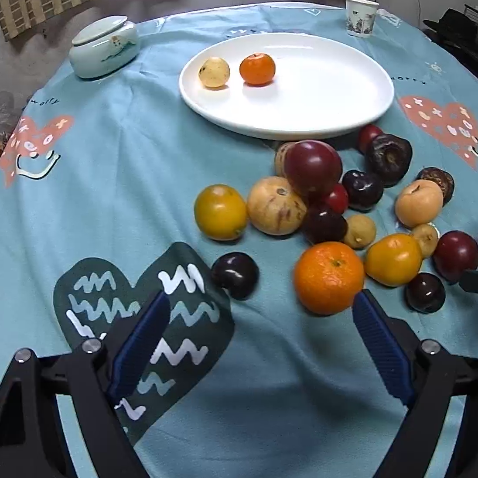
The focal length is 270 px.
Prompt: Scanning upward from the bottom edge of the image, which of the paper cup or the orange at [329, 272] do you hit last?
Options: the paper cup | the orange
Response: the paper cup

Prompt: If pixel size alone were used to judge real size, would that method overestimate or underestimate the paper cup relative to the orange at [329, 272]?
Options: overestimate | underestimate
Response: underestimate

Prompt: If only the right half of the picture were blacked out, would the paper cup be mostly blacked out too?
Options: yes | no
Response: yes

